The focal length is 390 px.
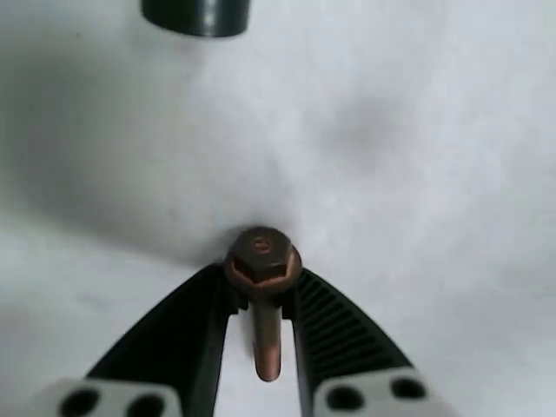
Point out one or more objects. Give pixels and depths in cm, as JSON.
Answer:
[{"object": "black sleeve", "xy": [195, 15], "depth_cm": 5.7}, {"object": "copper bolt", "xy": [266, 300], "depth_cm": 11.2}]

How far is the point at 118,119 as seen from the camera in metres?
0.086

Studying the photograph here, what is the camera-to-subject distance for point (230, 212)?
0.334ft

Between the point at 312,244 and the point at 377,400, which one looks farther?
the point at 312,244

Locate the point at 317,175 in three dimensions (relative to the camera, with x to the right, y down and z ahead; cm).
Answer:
(0.9, -0.8, 9.4)

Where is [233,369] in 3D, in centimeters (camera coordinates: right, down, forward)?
(-1.7, 6.2, 15.1)

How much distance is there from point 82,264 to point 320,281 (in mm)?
70

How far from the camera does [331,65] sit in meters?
0.077

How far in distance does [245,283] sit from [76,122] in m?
0.057

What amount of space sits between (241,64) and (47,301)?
102 millimetres

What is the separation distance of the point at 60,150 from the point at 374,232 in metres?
0.080

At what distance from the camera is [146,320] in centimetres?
9.9

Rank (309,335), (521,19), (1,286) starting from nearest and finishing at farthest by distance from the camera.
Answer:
(521,19), (309,335), (1,286)

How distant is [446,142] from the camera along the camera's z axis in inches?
3.43

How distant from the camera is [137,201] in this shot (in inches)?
3.95

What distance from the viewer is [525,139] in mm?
86

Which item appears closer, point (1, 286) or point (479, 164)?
point (479, 164)

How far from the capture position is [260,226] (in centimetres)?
10.5
